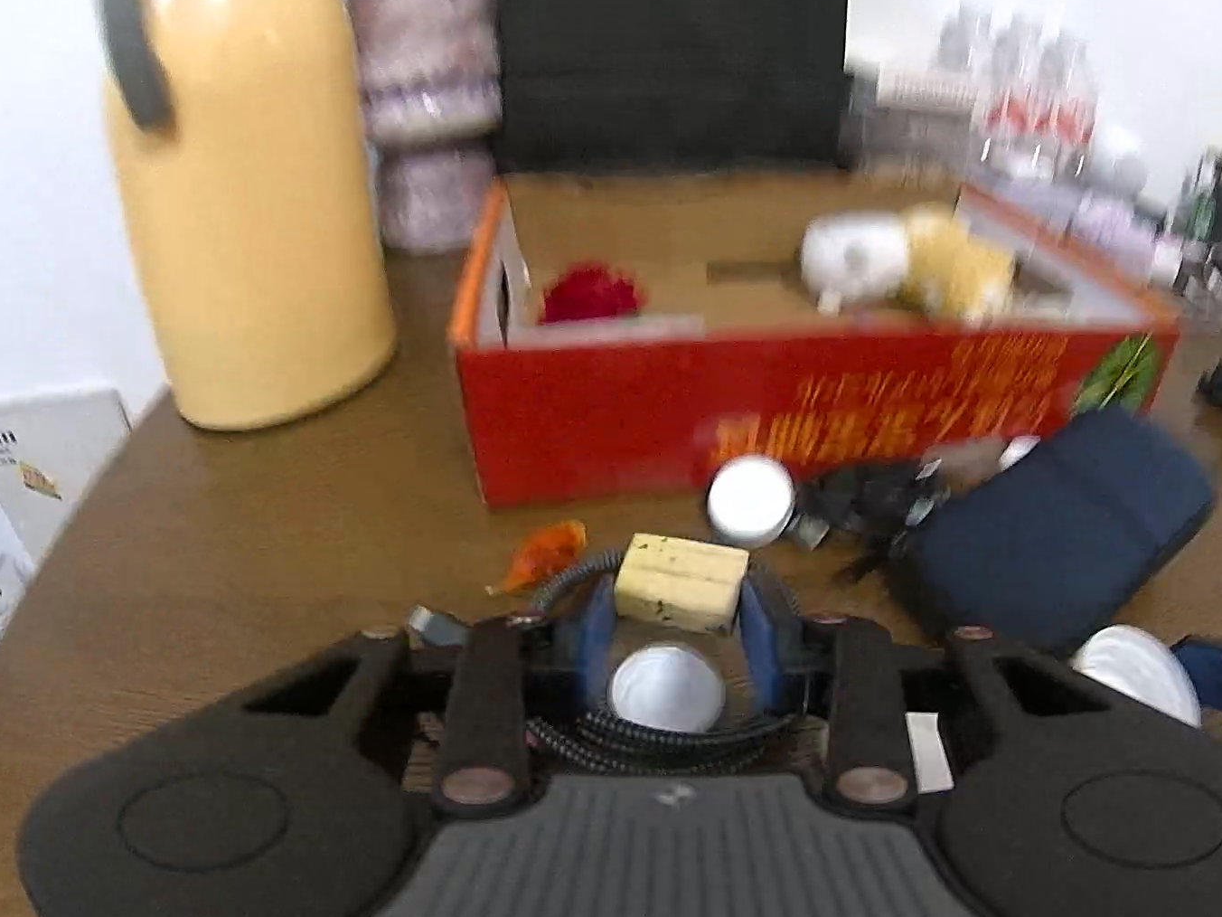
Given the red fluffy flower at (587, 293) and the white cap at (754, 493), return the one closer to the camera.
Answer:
white cap
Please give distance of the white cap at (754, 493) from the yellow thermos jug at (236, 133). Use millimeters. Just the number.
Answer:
259
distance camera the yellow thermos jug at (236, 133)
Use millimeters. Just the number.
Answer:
217
